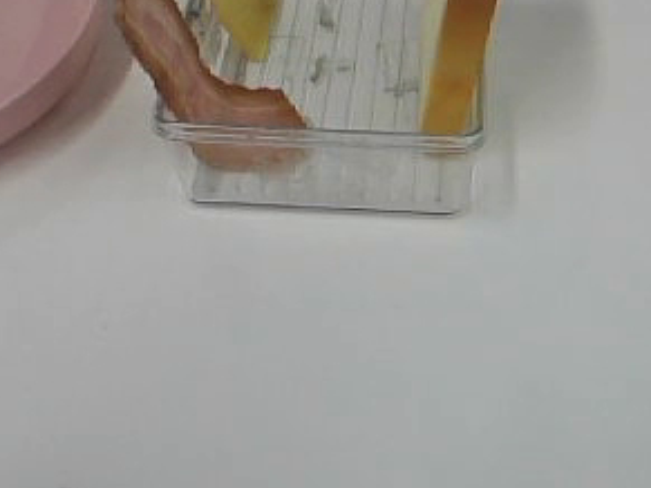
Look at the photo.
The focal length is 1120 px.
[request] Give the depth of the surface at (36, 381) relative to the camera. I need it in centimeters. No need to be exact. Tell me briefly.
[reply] I'd say 43cm.
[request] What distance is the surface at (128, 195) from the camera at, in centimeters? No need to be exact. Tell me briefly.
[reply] Close to 49cm.
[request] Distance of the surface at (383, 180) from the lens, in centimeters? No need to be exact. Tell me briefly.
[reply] Roughly 46cm.
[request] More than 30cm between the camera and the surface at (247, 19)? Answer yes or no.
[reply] yes
